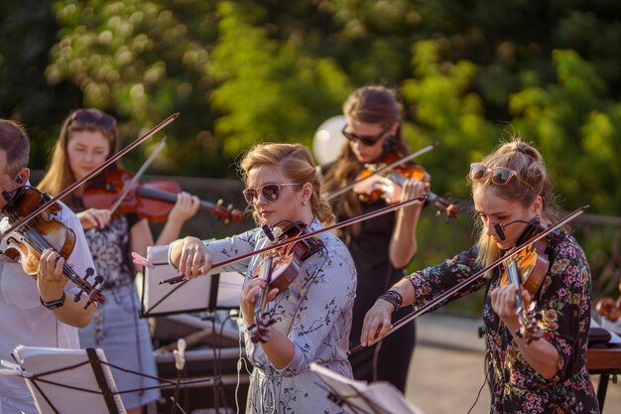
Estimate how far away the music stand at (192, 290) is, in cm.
643.6
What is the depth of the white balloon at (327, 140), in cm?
1134.4
